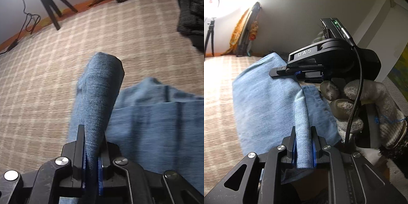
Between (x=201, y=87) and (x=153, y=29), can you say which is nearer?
(x=201, y=87)

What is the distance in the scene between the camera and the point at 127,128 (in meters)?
0.218

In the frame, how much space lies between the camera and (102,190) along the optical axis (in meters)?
0.068

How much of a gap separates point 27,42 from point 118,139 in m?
0.496

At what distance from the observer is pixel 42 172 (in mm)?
68

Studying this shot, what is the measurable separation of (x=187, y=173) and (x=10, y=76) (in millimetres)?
534

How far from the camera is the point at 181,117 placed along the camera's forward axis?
0.189 metres

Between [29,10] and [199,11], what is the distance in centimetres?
59.1

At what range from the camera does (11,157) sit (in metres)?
0.319

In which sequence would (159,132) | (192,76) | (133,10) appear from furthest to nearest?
(133,10), (192,76), (159,132)

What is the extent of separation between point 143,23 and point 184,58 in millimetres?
130

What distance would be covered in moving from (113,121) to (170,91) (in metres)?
0.091

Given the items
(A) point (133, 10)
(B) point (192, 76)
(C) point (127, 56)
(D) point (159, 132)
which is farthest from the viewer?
(A) point (133, 10)

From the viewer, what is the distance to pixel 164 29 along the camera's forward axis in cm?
28.9

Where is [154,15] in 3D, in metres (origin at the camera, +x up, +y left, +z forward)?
(0.189, -0.122, 0.315)

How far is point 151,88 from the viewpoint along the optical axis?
226 mm

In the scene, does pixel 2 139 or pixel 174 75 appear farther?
pixel 2 139

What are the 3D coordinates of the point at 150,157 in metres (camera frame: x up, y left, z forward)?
(-0.070, -0.061, 0.190)

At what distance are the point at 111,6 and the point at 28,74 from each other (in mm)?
305

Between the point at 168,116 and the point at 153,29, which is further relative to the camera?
the point at 153,29

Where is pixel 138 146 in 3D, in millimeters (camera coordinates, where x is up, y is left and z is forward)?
(-58, -47, 203)

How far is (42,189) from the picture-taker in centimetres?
5.8

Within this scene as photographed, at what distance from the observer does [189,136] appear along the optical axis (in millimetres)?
179
